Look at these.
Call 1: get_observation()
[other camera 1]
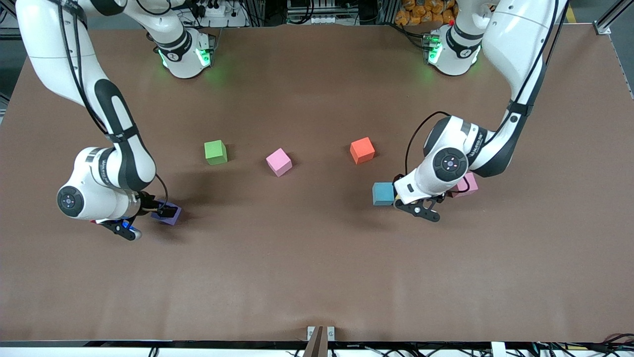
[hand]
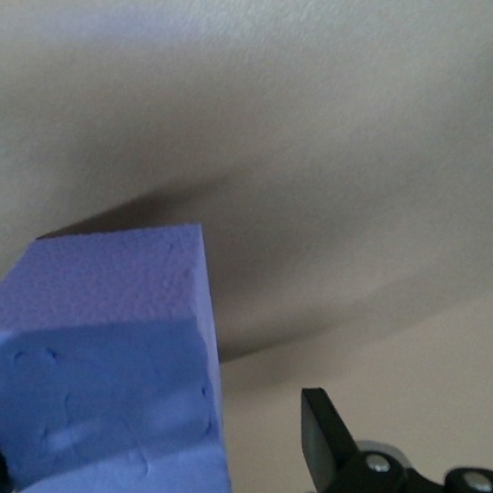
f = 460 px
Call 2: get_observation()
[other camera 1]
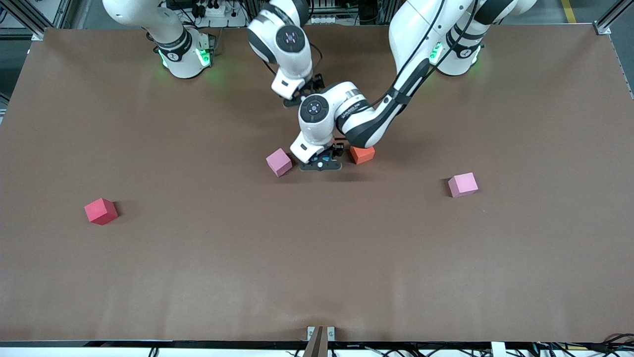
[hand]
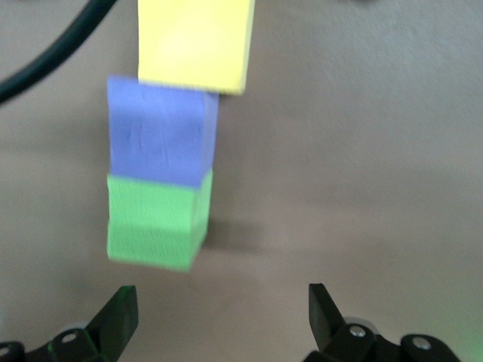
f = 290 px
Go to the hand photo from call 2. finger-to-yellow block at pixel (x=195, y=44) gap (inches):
5.4
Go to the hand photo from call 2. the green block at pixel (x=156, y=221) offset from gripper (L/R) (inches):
1.8 left
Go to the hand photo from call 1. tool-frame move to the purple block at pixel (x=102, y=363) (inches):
0.5 left, 1.4 up, 2.2 back
